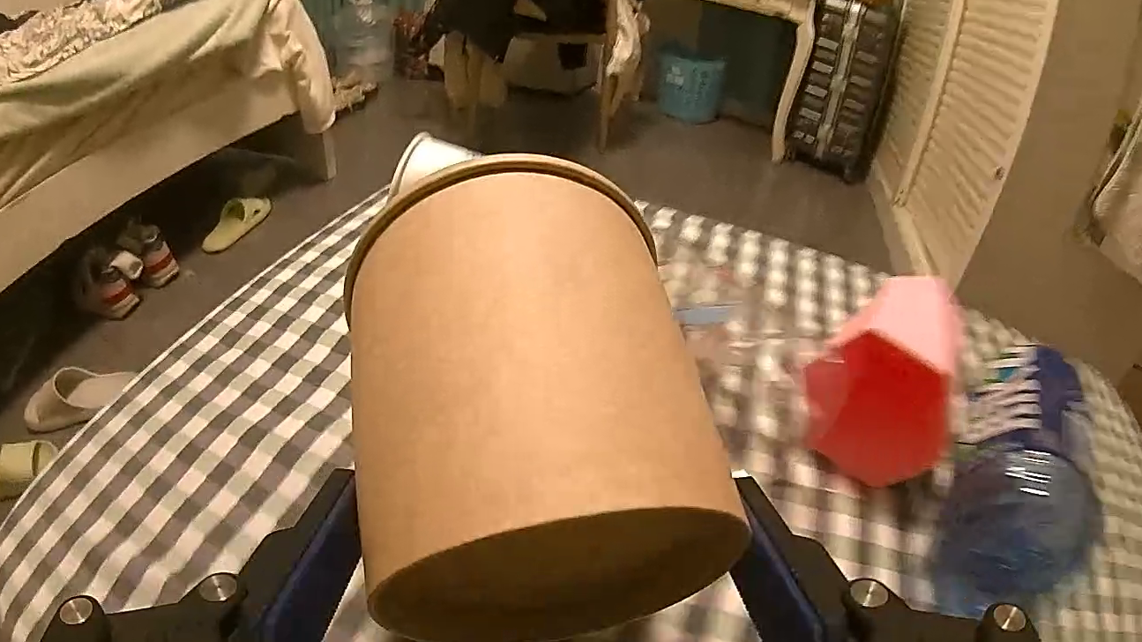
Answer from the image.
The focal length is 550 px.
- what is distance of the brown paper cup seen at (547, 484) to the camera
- ~7.2 cm.
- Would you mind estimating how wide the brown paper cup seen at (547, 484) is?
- ~6.3 cm.
